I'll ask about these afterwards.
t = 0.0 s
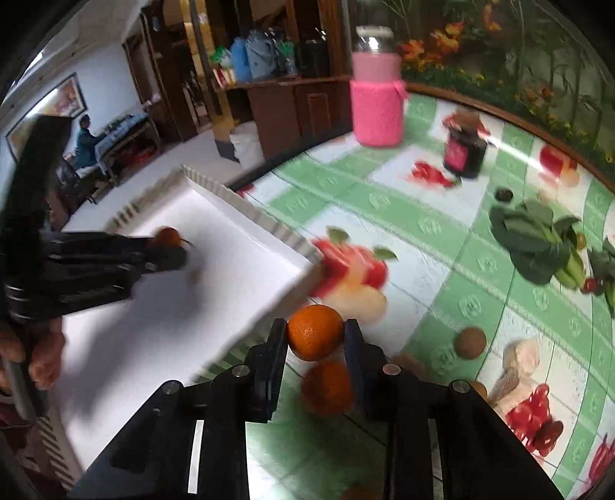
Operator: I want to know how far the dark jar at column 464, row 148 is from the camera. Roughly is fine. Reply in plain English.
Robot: Roughly 0.22 m from the viewpoint.
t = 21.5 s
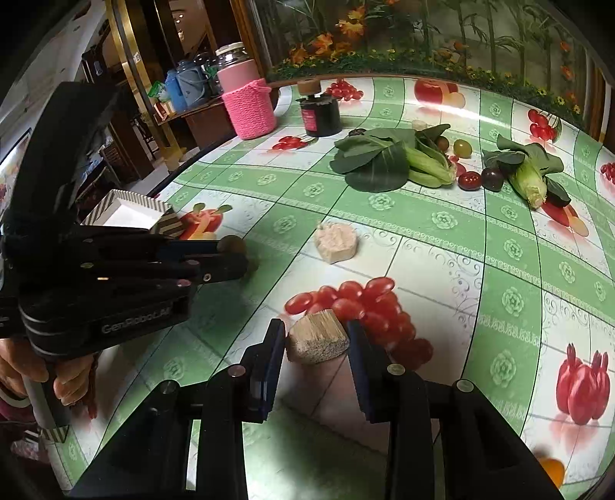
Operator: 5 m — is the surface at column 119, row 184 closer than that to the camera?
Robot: yes
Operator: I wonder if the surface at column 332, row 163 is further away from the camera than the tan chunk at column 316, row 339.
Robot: yes
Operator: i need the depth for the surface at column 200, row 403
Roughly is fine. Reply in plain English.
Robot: Approximately 0.06 m.
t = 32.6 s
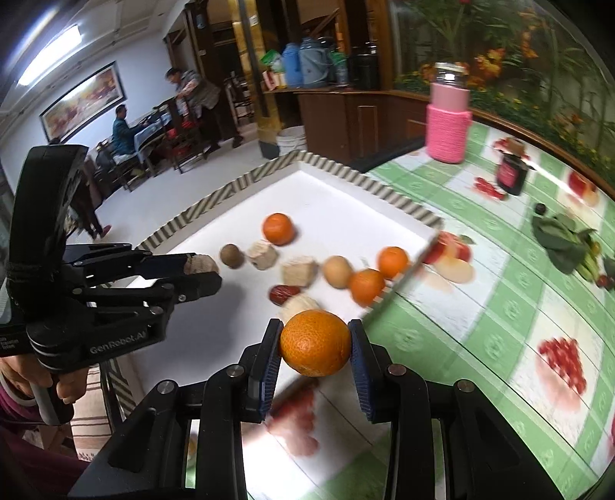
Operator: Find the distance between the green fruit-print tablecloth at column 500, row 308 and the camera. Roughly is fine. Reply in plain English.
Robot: Depth: 0.17 m.
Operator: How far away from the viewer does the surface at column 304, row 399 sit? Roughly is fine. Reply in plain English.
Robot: The camera is 0.15 m from the surface at column 304, row 399.
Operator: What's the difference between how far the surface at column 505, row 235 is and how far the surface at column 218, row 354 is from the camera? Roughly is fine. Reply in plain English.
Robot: Depth difference is 0.05 m.
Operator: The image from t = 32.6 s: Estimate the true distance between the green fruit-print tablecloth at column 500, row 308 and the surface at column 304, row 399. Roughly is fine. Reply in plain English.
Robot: roughly 0.19 m
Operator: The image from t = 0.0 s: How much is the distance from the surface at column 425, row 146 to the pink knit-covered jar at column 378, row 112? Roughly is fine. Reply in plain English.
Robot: About 0.11 m.
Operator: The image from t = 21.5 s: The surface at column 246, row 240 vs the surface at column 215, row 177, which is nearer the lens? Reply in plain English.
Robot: The surface at column 246, row 240.
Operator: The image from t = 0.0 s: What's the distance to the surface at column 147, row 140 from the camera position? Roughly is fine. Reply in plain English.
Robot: The camera is 2.65 m from the surface at column 147, row 140.
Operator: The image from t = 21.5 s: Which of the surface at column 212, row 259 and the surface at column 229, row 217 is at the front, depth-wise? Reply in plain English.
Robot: Looks like the surface at column 212, row 259.
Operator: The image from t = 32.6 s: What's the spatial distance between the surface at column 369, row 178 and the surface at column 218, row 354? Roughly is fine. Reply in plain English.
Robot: Close to 0.23 m.
